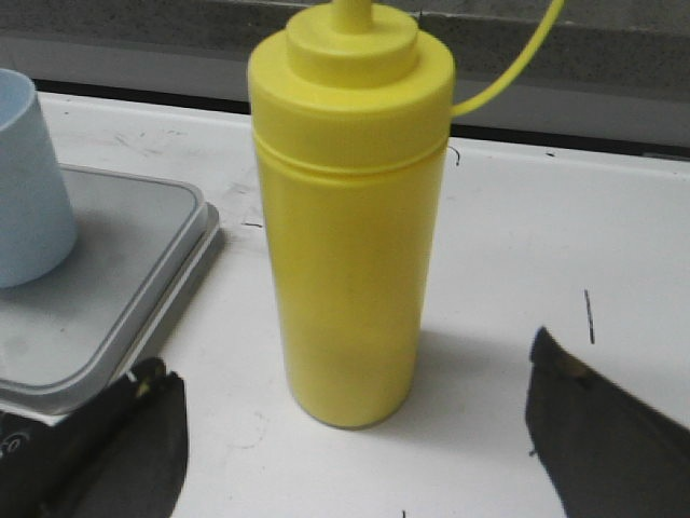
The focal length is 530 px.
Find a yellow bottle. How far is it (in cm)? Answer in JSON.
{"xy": [350, 85], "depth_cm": 14.2}
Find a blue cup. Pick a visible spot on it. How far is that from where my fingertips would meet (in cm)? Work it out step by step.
Where the fingertips would meet: pixel (355, 392), depth ≈ 11.7 cm
Blue cup: pixel (37, 216), depth ≈ 24.4 cm
Ahead = object depth − fingertip depth = 24.4 − 11.7 = 12.7 cm
Right of the fingertips ≈ -14.2 cm
Down from the fingertips ≈ -4.6 cm
Straight-line distance = √(ahead² + right² + down²) = √(12.7² + (-14.2)² + (-4.6)²) = 19.6 cm
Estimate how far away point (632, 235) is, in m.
0.338
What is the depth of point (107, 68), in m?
0.462
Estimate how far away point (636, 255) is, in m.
0.325
